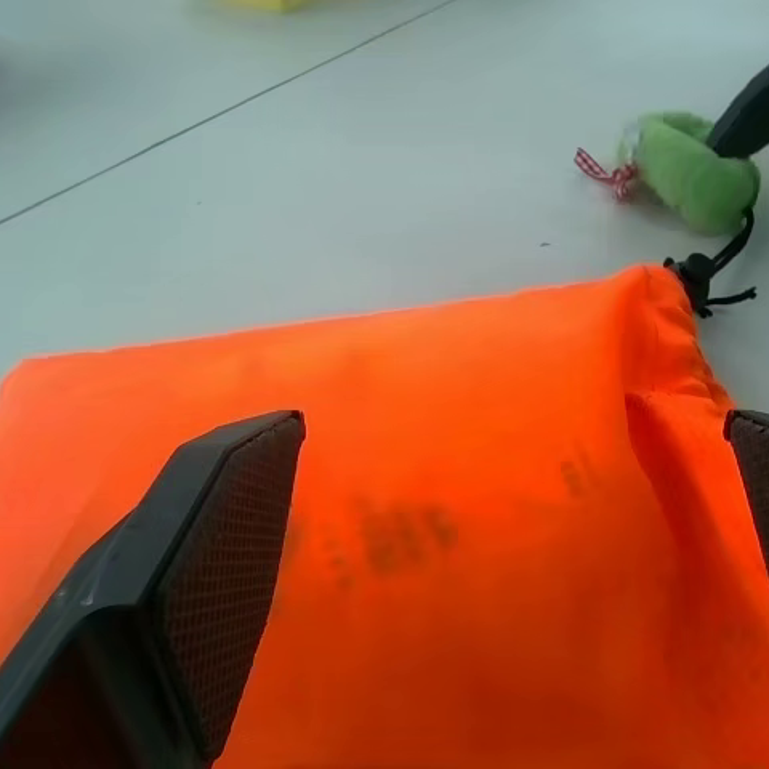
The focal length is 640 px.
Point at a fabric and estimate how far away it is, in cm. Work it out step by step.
Pixel: (708, 188)
Opposite edges: (641, 121), (742, 214)
Apparent size = sqrt((742 - 641)**2 + (214 - 121)**2) = 137 px
Physical size ~ 5.3 cm
Distance = focal length * physical size / apparent size = 640 * 5.3 / 137 = 24.8 cm
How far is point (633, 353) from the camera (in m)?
0.158
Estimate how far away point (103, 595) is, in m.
0.057
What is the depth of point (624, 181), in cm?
25.0
